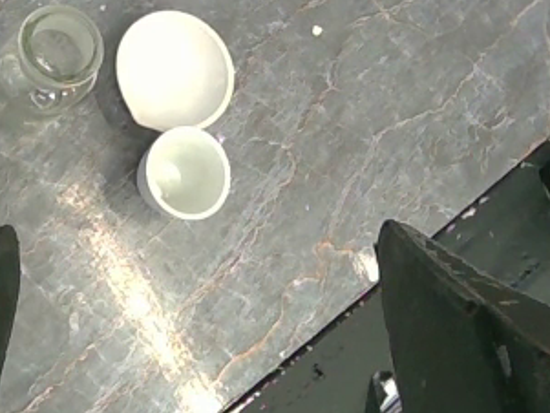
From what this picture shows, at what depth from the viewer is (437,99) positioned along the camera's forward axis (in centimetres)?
48.3

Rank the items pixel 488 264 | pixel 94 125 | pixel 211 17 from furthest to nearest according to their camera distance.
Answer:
pixel 488 264 > pixel 211 17 > pixel 94 125

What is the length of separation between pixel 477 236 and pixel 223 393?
20.4 cm

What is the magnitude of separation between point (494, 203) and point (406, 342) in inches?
15.26

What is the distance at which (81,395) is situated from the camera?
0.351 meters

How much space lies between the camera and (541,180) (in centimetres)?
52.1

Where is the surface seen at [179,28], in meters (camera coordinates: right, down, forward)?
(-0.050, -0.094, 0.369)

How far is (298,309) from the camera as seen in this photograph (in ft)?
1.365

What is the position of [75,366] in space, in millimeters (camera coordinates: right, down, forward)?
(-98, 78, 350)

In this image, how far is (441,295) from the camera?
0.112 metres

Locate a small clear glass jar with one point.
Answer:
(42,64)

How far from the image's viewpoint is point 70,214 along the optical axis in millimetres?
354

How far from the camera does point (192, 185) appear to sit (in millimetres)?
360

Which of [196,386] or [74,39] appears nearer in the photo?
[74,39]

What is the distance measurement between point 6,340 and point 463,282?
0.085 meters

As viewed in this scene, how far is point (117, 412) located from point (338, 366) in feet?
0.434

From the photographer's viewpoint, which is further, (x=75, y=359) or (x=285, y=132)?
(x=285, y=132)

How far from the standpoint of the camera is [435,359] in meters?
0.116
